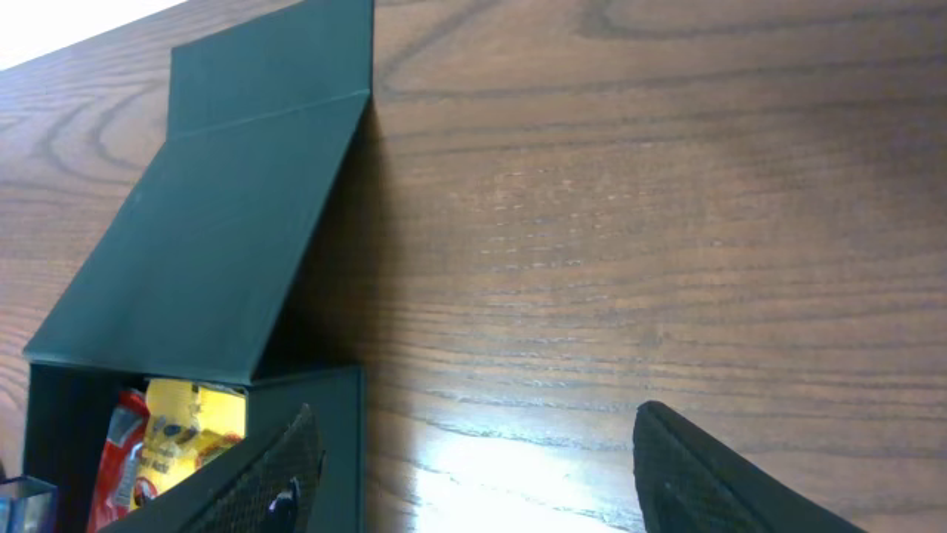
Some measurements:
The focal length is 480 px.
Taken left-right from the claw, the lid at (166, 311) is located 164 mm left.
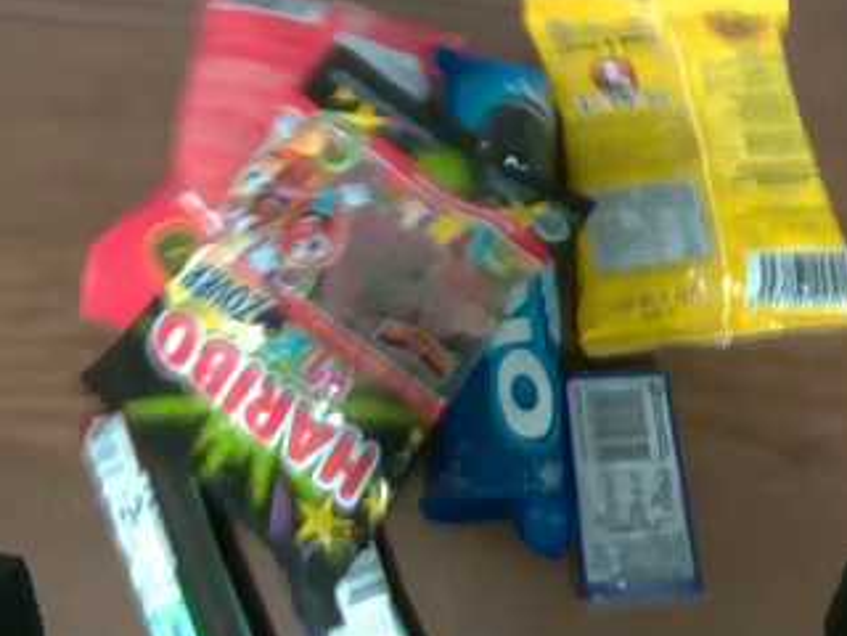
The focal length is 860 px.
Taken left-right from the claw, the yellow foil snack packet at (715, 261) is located 108 mm right.
